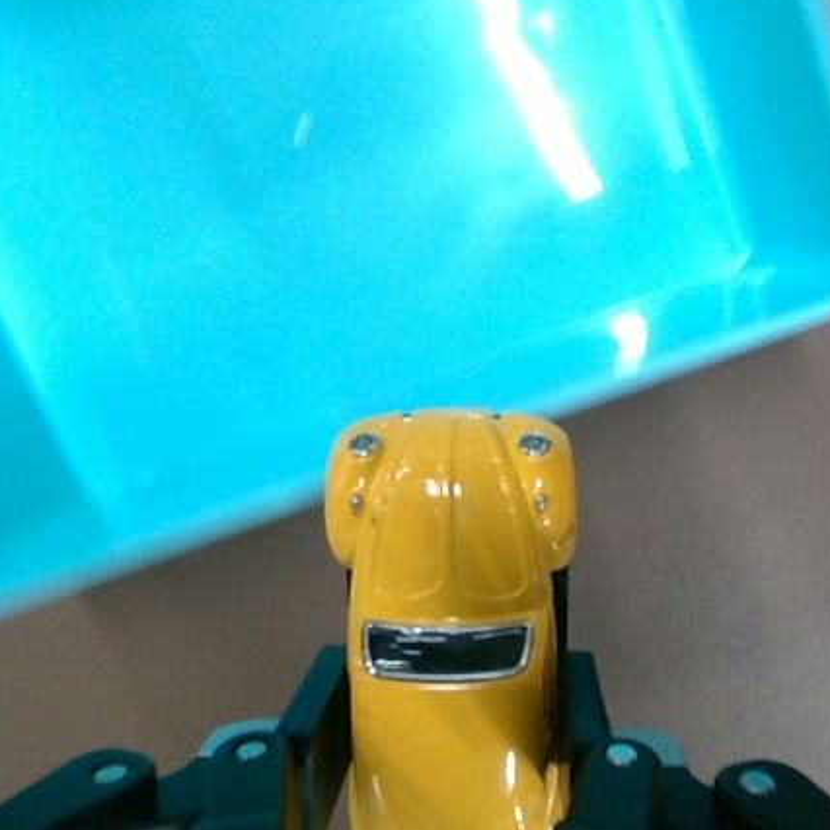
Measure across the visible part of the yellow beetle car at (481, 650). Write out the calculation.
Physical span: about 3.8 cm
Endpoints: (347, 650), (558, 650)
Apparent span = 558 - 347 = 211 px
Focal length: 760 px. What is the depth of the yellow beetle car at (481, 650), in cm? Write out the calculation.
Distance = focal length * physical span / apparent span = 760 * 3.8 / 211 = 13.7 cm
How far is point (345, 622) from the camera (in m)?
0.340
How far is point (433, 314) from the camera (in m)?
0.308
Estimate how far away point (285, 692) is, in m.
0.351
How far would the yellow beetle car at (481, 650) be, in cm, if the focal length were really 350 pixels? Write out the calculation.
Distance = focal length * physical span / apparent span = 350 * 3.8 / 211 = 6.3 cm
